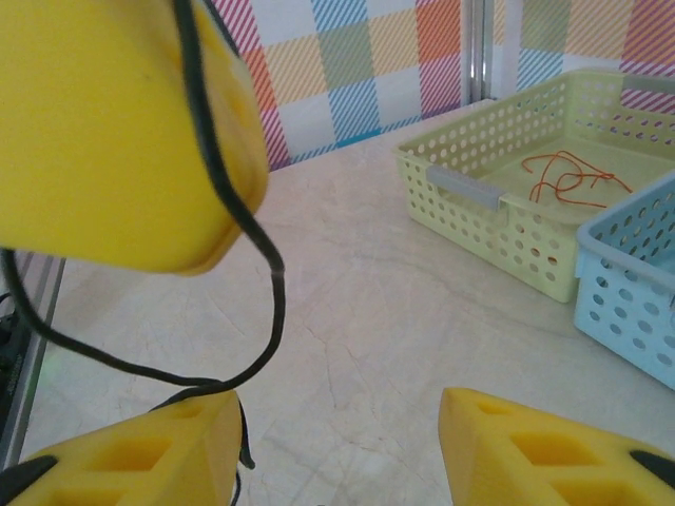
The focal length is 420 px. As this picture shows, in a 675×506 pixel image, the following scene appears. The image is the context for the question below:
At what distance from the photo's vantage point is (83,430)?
0.303 metres

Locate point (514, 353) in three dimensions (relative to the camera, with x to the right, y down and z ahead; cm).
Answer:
(12.8, 7.0, 29.1)

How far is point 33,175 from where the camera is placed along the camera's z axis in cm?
3.4

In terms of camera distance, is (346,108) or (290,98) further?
(346,108)

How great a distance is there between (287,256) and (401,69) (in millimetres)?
443

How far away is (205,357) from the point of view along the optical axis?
0.341 metres

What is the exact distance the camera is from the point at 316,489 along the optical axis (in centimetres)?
24.0

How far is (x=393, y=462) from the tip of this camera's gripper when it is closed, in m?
0.179

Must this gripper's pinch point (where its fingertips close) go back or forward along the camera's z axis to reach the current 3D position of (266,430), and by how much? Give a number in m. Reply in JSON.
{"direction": "forward", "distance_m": 0.184}

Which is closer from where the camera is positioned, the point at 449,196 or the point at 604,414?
the point at 604,414

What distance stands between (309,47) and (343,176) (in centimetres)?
21.8

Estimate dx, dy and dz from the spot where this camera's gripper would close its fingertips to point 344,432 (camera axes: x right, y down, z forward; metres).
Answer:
(0.006, 0.080, 0.173)

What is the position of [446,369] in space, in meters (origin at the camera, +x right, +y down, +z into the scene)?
(0.080, 0.081, 0.291)

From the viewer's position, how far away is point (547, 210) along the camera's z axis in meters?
0.280

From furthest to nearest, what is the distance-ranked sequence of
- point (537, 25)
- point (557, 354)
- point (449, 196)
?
point (537, 25)
point (449, 196)
point (557, 354)

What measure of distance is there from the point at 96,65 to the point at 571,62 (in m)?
0.713

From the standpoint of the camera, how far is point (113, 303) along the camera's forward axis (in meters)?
0.427

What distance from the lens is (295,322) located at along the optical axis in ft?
1.172

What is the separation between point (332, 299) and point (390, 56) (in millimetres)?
493

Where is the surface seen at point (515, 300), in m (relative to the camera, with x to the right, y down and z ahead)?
(0.146, 0.037, 0.331)

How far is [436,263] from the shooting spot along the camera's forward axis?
15.24 inches

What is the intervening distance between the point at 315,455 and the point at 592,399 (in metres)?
0.174

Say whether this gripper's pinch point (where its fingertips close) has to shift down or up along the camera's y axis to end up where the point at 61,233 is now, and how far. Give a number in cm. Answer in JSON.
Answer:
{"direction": "up", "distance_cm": 3.7}

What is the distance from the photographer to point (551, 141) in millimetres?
528

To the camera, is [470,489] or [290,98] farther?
[290,98]

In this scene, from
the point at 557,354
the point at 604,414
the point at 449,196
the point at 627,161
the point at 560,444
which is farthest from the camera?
the point at 627,161

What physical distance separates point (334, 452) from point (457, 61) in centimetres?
70.8
